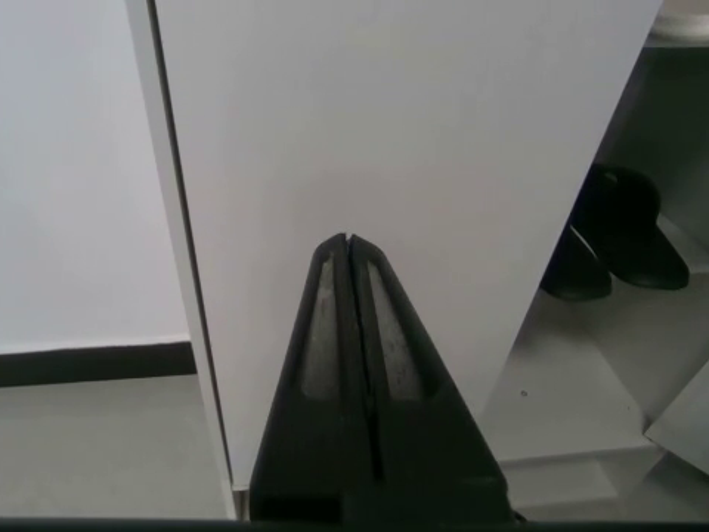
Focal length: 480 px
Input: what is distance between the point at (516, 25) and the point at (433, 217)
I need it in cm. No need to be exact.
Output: 12
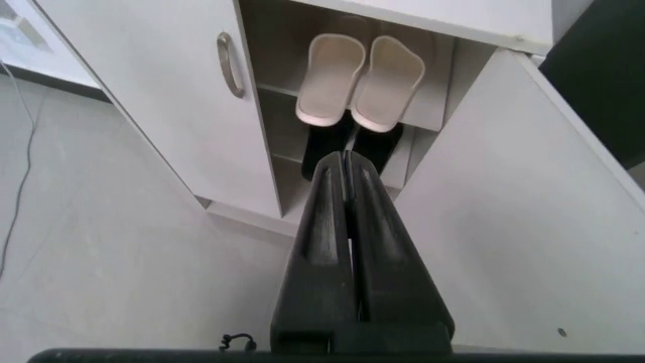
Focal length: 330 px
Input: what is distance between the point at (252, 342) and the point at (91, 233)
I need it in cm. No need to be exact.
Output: 66
